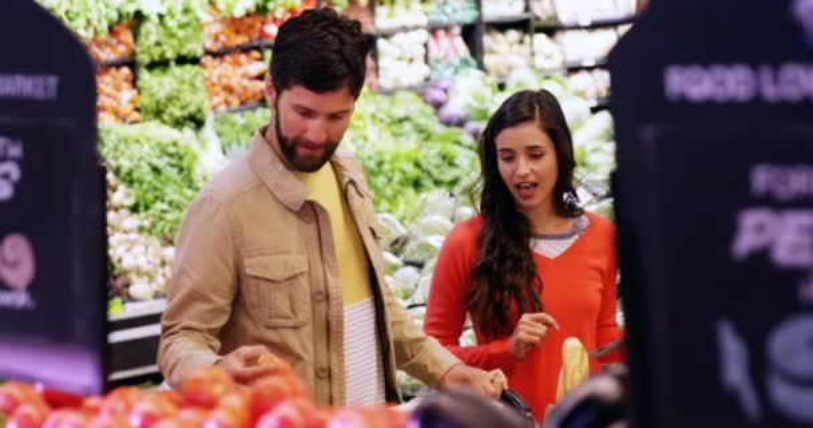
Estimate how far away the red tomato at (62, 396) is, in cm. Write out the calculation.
Endpoints: (36, 388), (82, 401)
Actual size ≈ 8.6 cm
Apparent size = sqrt((82 - 36)^2 + (401 - 388)^2) = 48 px
Focal length ≈ 1200 px
Distance = focal length * actual size / apparent size = 1200 * 8.6 / 48 = 215.0 cm
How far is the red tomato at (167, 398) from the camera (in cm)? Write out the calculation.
Endpoints: (152, 395), (183, 402)
Actual size ≈ 5.5 cm
Apparent size = sqrt((183 - 152)^2 + (402 - 395)^2) = 32 px
Distance = focal length * actual size / apparent size = 1200 * 5.5 / 32 = 206.2 cm
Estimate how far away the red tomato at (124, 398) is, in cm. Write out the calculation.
Endpoints: (104, 397), (140, 397)
Actual size ≈ 6.0 cm
Apparent size = 140 - 104 = 36 px
Distance = focal length * actual size / apparent size = 1200 * 6.0 / 36 = 200.0 cm
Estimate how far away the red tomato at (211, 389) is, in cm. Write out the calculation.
Endpoints: (186, 401), (225, 371)
Actual size ≈ 8.4 cm
Apparent size = sqrt((225 - 186)^2 + (401 - 371)^2) = 49 px
Distance = focal length * actual size / apparent size = 1200 * 8.4 / 49 = 205.7 cm
